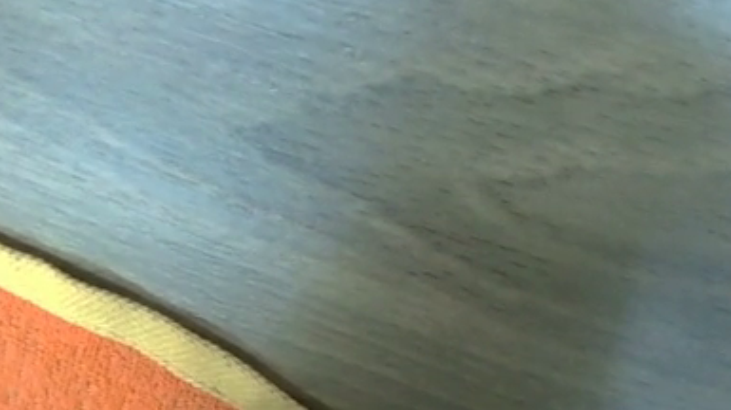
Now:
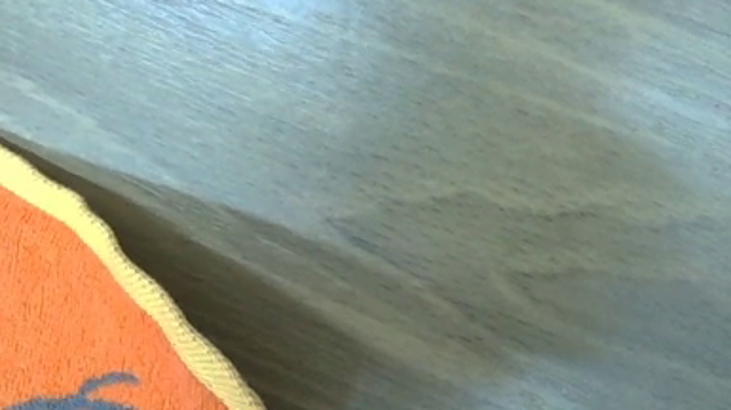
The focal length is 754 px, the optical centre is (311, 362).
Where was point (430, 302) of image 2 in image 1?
[380, 230]
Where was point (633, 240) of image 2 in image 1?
[650, 119]
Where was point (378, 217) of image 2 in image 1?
[301, 120]
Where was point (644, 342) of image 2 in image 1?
[673, 263]
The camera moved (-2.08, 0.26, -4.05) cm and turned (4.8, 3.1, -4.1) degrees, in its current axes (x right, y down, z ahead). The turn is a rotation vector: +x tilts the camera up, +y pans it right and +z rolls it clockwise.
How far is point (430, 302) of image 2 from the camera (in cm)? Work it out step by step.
In image 1: (380, 230)
Lens distortion: small
Corrected for the turn = (380, 230) rotated by (-4.8, -3.1, 4.1) degrees = (345, 298)
Disparity in x = 345 - 430 = -85 px
Pixels from centre = 345 - 311 = 34 px
Depth = (focal length * move right - pixels from centre * move ahead) / disparity = (754 * (-2.08) - 34 * (-4.05)) / (-85) = (-1568.32 - (-137.7)) / (-85) = -1430.62 / (-85) = 16.8 cm
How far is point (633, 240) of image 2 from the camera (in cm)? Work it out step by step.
In image 1: (650, 119)
Lens distortion: small
Corrected for the turn = (650, 119) rotated by (-4.8, -3.1, 4.1) degrees = (609, 214)
Disparity in y = 214 - 240 = -26 px
Pixels from centre = 214 - 362 = -148 px
Depth = (focal length * move down - pixels from centre * move ahead) / disparity = (754 * 0.26 - (-148) * (-4.05)) / (-26) = (196.04 - 599.4) / (-26) = -403.36 / (-26) = 15.5 cm
